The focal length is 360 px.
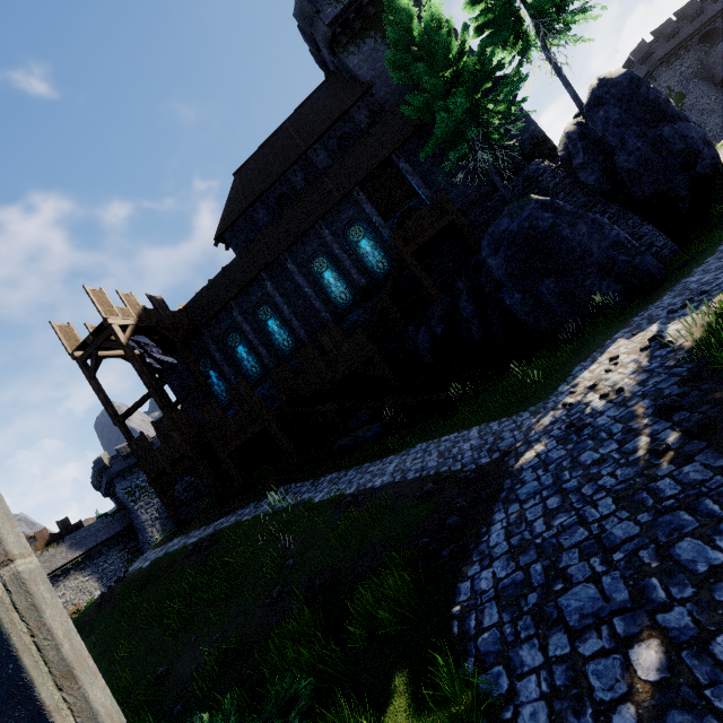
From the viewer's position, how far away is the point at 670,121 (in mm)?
16719

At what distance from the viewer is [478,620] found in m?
4.18

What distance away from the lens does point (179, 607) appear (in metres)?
11.1

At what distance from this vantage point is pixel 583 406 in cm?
799

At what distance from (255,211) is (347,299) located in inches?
435

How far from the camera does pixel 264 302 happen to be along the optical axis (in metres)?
24.2

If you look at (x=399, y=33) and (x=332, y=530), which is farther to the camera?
(x=399, y=33)

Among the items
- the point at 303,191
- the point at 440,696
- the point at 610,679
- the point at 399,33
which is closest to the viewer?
the point at 610,679

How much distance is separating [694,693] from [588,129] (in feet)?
69.5

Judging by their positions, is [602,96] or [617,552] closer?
[617,552]

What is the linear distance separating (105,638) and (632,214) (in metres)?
28.6

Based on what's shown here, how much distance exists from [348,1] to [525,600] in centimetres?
3335

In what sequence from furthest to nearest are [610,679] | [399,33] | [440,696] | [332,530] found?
[399,33] → [332,530] → [440,696] → [610,679]

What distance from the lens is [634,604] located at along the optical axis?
124 inches

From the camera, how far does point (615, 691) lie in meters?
2.66

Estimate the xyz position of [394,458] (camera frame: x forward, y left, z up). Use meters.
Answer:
(12.56, -1.16, -3.36)

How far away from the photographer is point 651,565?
3398 mm

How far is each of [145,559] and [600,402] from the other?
769 inches

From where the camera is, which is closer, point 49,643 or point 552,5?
point 49,643

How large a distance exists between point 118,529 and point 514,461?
53.2m

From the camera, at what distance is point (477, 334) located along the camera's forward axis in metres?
19.2

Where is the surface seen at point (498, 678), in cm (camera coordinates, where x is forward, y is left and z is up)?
(336, -128, -294)

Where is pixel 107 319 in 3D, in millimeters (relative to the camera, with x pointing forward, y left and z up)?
(18734, 13143, 2195)
